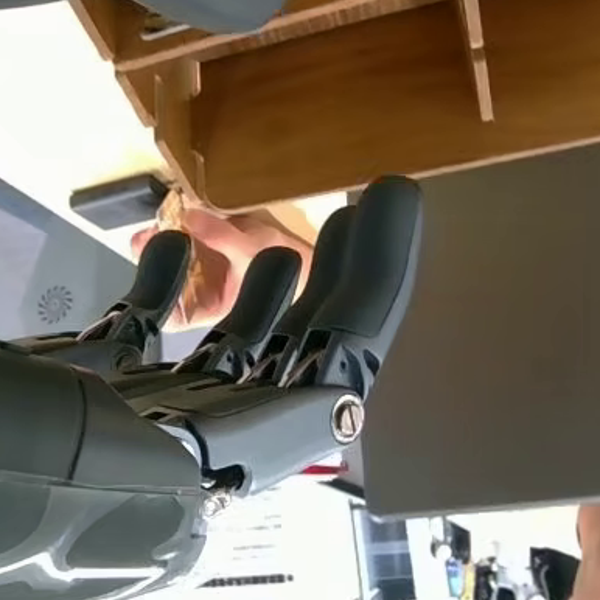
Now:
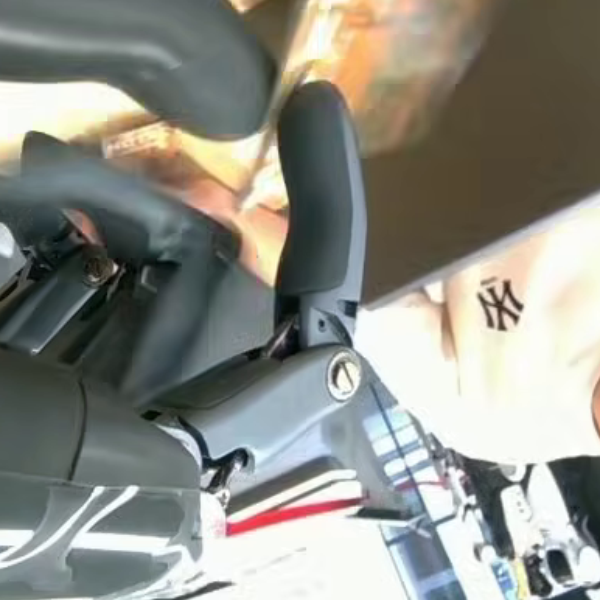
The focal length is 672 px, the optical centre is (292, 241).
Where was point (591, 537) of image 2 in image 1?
[545, 586]
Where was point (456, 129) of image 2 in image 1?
[524, 353]
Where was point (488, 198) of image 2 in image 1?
[535, 451]
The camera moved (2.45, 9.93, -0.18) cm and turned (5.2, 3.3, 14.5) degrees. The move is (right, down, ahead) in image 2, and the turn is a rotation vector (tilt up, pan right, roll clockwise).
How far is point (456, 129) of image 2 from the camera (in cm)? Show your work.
In image 1: (524, 353)
Lens distortion: small
Without the rotation = (524, 353) rotated by (-5.2, -3.3, -14.5) degrees = (513, 356)
Parallax in y = 356 - 129 = 227 px
Pixels from centre = 356 - 241 = 115 px
Depth = (focal length * move down - pixels from centre * move ahead) / parallax = (672 * 9.93 - 115 * (-0.18)) / 227 = (6672.96 - (-20.7)) / 227 = 6693.66 / 227 = 29.5 cm
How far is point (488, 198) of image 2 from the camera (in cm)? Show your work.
In image 1: (535, 451)
Lens distortion: small
Without the rotation = (535, 451) rotated by (-5.2, -3.3, -14.5) degrees = (551, 450)
Parallax in y = 450 - 198 = 252 px
Pixels from centre = 450 - 241 = 209 px
Depth = (focal length * move down - pixels from centre * move ahead) / parallax = (672 * 9.93 - 209 * (-0.18)) / 252 = (6672.96 - (-37.62)) / 252 = 6710.58 / 252 = 26.6 cm
